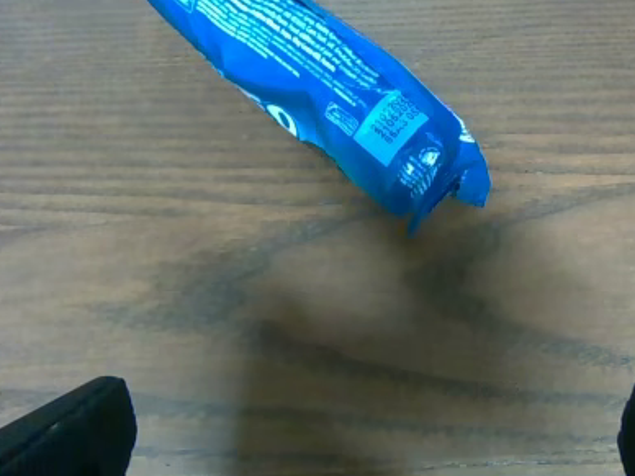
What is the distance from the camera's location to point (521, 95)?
0.222m

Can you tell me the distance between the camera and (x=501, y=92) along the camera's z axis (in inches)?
8.83

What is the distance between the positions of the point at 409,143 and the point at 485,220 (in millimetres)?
53

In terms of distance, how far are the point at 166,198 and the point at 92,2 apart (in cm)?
11.9

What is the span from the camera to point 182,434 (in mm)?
194

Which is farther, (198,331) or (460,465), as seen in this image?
(198,331)

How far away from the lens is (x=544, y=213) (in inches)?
8.00

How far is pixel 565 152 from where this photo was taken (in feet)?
0.691

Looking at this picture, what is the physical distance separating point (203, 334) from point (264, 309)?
0.079ft

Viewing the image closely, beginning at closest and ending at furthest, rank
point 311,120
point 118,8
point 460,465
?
point 460,465 → point 311,120 → point 118,8

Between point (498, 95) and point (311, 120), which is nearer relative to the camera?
point (311, 120)

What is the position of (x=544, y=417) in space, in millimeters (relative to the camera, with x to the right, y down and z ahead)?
(79, 63, 179)

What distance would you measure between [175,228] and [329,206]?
6.3 centimetres

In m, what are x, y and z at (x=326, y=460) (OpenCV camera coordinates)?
(0.003, 0.076, 0.184)

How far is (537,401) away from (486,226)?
6.7cm

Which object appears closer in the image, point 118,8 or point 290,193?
point 290,193

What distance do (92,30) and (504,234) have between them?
21.5 cm

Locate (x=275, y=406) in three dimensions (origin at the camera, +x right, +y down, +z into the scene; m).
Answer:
(-0.014, 0.060, 0.193)

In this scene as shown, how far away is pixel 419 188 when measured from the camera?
0.574 feet

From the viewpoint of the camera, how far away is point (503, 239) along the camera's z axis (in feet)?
0.662

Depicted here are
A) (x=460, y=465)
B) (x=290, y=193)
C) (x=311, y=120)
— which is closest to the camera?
(x=460, y=465)

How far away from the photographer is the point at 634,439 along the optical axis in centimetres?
8.6

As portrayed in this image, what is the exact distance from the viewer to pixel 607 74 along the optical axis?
0.221 m
